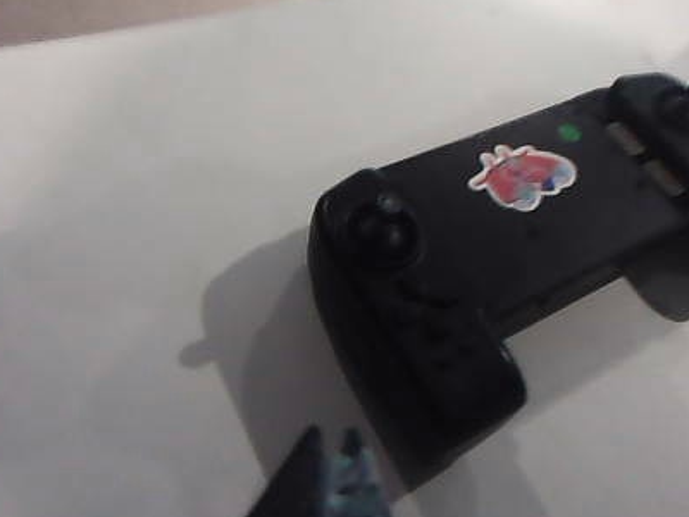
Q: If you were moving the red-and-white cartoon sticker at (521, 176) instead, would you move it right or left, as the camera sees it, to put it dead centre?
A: Left.
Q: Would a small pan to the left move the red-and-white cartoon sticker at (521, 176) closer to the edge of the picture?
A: Yes.
